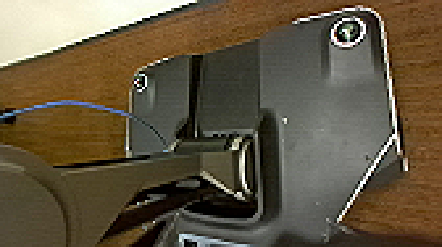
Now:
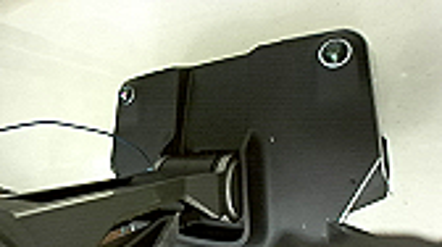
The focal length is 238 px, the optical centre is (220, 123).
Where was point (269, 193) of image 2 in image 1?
[282, 171]
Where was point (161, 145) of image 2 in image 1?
[177, 127]
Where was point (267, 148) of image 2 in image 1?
[280, 128]
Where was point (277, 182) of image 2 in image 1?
[290, 161]
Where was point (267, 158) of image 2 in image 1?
[280, 138]
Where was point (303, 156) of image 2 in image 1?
[316, 135]
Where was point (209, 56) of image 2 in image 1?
[220, 43]
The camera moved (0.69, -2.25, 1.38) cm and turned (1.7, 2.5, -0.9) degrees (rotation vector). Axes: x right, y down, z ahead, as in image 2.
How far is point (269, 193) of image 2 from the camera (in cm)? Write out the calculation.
In image 1: (282, 171)
Lens distortion: small
With the camera's turn undone = (282, 171) rotated by (-1.7, -2.5, 0.9) degrees = (271, 179)
Shift in y = 179 - 193 = -14 px
Pixels from centre = 179 - 123 = 56 px
Depth = (focal length * move down - pixels from centre * move ahead) / shift = (238 * (-2.25) - 56 * 1.38) / (-14) = (-535.5 - 77.28) / (-14) = -612.78 / (-14) = 43.8 cm
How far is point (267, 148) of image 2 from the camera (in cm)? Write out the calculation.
In image 1: (280, 128)
Lens distortion: small
With the camera's turn undone = (280, 128) rotated by (-1.7, -2.5, 0.9) degrees = (269, 136)
Shift in y = 136 - 148 = -12 px
Pixels from centre = 136 - 123 = 13 px
Depth = (focal length * move down - pixels from centre * move ahead) / shift = (238 * (-2.25) - 13 * 1.38) / (-12) = (-535.5 - 17.94) / (-12) = -553.44 / (-12) = 46.1 cm
